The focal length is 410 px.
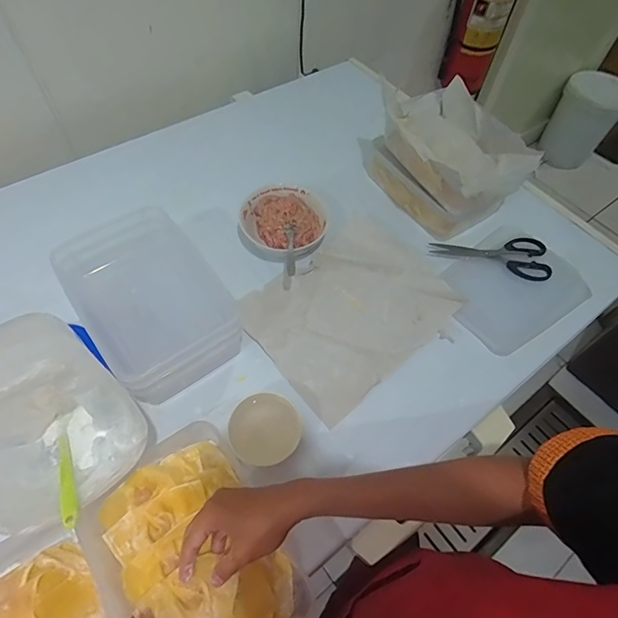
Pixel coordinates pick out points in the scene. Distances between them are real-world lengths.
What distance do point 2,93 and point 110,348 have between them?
64.1 centimetres

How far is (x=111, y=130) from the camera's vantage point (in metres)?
0.902

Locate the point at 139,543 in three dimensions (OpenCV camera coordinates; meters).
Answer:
(-0.185, 0.256, 0.454)

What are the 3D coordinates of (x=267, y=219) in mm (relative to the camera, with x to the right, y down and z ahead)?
(-71, -150, 699)

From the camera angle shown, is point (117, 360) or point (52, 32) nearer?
point (117, 360)

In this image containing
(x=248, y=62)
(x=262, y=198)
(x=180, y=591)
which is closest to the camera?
(x=180, y=591)

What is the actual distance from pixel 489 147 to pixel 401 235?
8.93 inches

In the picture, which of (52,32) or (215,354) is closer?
(215,354)

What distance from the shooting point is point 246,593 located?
0.455m

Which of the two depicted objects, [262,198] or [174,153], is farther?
[174,153]

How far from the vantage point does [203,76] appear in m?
0.892

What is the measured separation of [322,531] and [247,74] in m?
0.947

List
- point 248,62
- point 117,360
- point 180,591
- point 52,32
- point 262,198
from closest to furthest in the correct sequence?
1. point 180,591
2. point 117,360
3. point 262,198
4. point 52,32
5. point 248,62

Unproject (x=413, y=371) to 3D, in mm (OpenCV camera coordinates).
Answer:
(151, 91, 599)

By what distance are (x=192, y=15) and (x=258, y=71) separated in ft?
0.639

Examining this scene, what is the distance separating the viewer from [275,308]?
65.2 centimetres

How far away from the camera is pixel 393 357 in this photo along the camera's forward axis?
0.607 meters

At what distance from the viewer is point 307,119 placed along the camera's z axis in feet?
3.058

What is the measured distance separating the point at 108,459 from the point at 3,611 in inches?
6.41

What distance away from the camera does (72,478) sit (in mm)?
455

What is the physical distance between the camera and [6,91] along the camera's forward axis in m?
0.814

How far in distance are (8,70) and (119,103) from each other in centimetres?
19.4

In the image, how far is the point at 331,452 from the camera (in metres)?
0.552
